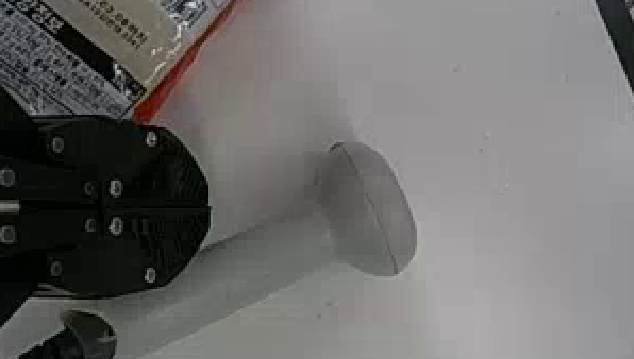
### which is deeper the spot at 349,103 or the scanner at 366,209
spot at 349,103

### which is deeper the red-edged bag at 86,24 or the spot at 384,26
spot at 384,26

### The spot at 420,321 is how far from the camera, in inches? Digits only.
11

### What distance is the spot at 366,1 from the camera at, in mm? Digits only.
309

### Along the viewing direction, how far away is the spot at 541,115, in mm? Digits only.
363

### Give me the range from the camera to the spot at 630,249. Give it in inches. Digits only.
15

